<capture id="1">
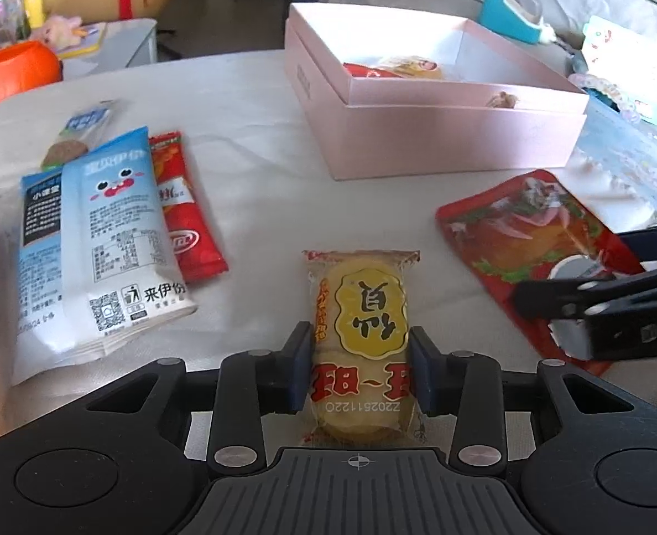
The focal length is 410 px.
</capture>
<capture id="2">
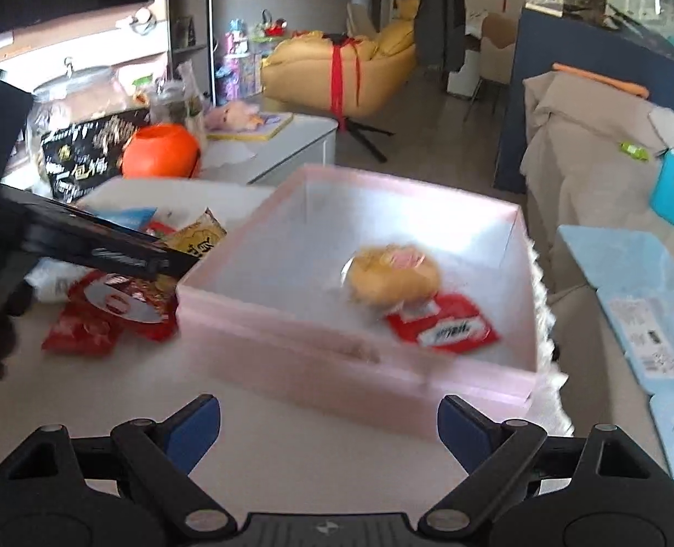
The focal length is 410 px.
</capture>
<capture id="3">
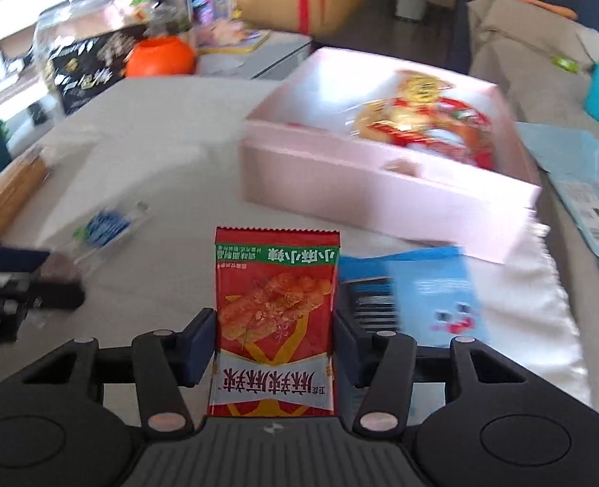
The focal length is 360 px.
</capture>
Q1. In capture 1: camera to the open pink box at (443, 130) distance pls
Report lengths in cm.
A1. 24

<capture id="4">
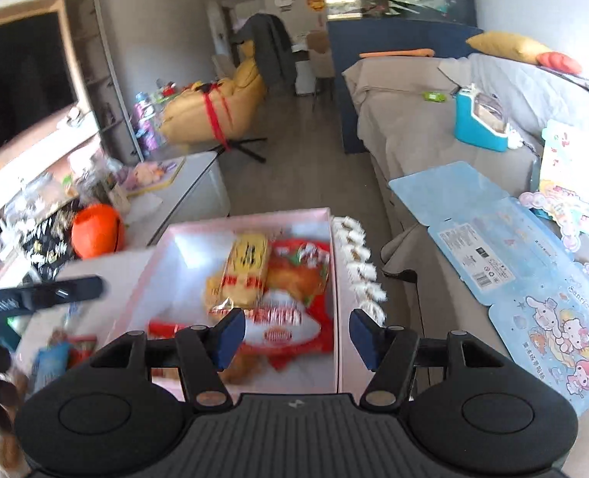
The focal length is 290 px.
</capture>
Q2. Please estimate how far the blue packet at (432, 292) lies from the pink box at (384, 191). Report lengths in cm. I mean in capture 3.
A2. 7

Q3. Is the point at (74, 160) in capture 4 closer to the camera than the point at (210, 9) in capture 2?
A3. Yes.

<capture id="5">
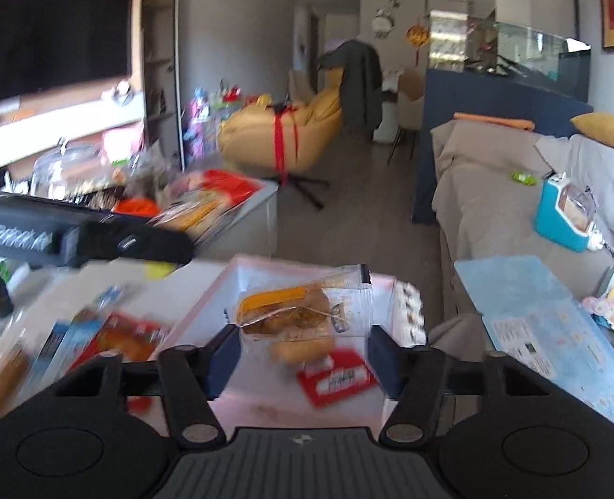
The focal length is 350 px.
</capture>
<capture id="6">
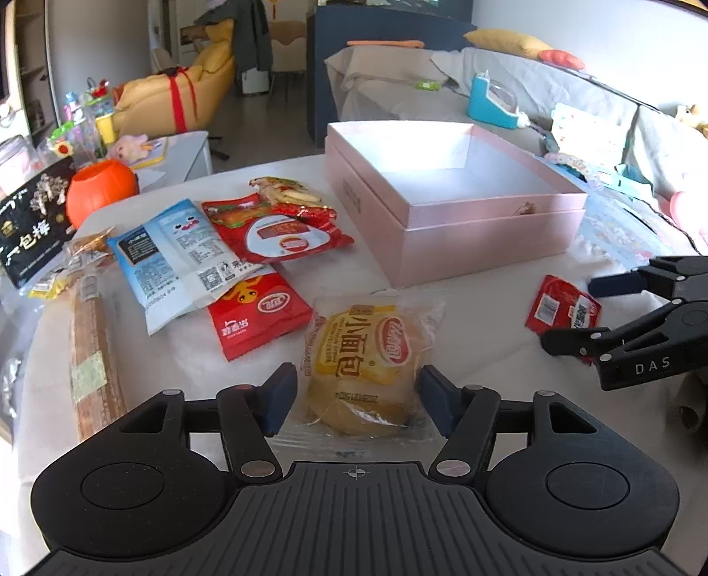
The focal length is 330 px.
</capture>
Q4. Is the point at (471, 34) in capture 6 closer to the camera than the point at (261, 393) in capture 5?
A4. No.

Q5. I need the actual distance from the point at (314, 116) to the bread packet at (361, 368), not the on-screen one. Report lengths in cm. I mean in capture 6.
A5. 196

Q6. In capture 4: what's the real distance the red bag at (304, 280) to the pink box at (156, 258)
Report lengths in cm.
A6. 16

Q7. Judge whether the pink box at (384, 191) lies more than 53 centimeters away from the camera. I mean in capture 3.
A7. No.

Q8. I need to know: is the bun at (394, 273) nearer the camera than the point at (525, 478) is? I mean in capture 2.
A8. No.

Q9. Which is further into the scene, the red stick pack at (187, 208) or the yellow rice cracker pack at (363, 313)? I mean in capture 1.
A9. red stick pack

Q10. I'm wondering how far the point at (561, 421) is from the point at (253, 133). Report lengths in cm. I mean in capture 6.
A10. 251

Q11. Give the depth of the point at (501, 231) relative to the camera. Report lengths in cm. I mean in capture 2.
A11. 34

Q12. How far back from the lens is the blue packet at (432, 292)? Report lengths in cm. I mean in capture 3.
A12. 19

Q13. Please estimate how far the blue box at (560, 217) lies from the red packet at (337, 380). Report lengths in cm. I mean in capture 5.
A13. 77

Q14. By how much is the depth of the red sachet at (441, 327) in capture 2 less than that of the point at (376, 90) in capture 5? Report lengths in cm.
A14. 147

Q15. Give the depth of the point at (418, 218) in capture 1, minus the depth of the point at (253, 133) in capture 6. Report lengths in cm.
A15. -190

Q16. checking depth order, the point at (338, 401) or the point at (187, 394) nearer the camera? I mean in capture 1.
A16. point at (187, 394)

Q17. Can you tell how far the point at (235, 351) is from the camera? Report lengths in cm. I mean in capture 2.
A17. 22

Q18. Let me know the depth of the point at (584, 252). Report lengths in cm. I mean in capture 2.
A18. 58

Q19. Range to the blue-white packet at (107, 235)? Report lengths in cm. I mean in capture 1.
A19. 17

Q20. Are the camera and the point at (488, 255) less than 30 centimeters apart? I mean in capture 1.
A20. Yes.

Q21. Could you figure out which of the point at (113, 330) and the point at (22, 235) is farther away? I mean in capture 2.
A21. point at (113, 330)

